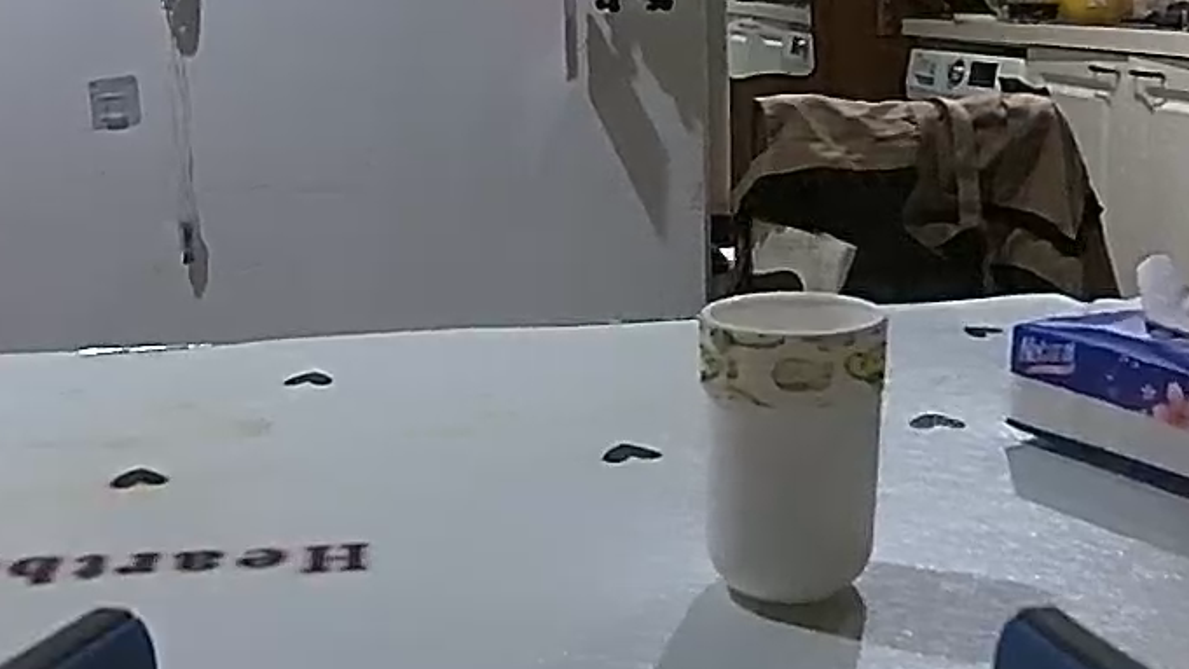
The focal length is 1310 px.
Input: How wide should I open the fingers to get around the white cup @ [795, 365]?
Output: About 59 millimetres
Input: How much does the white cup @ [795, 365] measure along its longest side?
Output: About 112 millimetres
